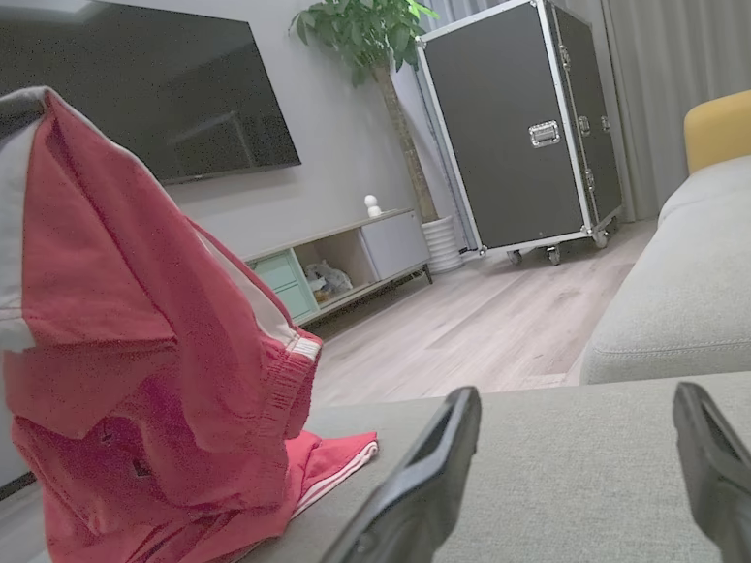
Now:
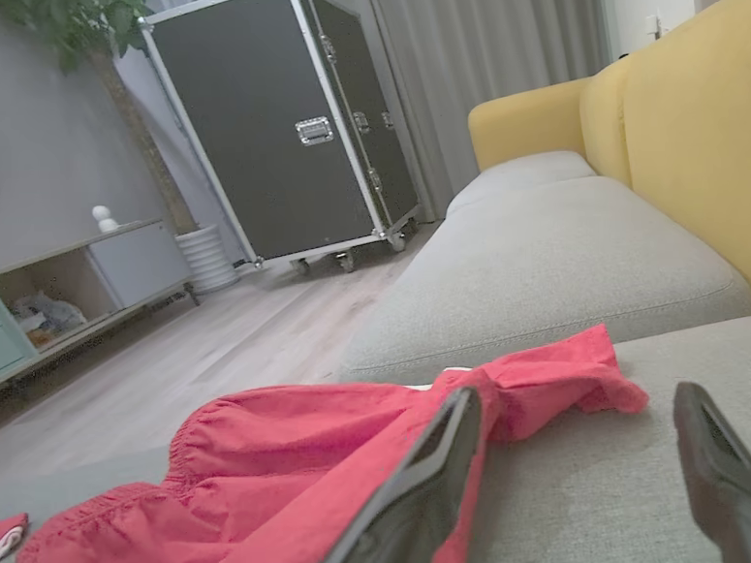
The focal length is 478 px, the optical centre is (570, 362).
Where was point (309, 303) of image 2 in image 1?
[521, 290]
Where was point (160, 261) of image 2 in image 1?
[409, 243]
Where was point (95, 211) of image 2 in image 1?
[366, 199]
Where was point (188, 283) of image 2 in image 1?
[426, 264]
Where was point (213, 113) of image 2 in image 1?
[464, 119]
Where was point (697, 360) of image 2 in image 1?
out of view
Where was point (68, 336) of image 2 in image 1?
[339, 298]
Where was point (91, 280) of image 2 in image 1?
[359, 255]
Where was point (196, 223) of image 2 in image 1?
[437, 213]
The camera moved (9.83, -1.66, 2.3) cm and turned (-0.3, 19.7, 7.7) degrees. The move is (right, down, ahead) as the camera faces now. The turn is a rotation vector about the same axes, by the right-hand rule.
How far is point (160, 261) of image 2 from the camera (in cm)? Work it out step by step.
Same point in image 1: (409, 243)
Lens distortion: too large to triangulate
Depth by eye ≈ 237.3 cm
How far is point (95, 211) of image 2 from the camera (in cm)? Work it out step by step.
Same point in image 1: (366, 199)
Lens distortion: too large to triangulate
Depth by eye ≈ 230.4 cm
